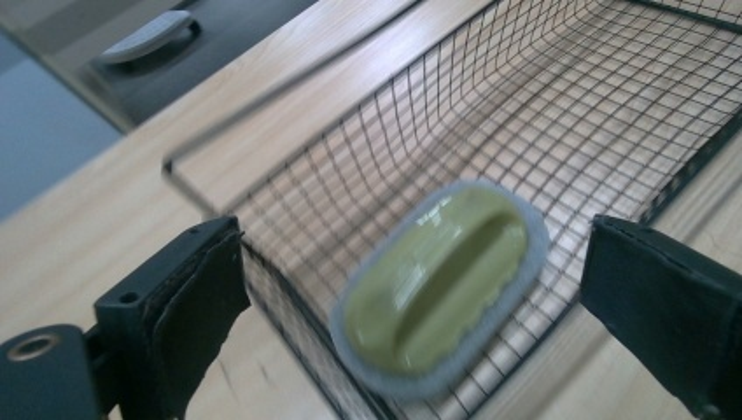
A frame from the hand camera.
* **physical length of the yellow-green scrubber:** 5.1 inches
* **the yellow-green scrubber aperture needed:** 3.0 inches
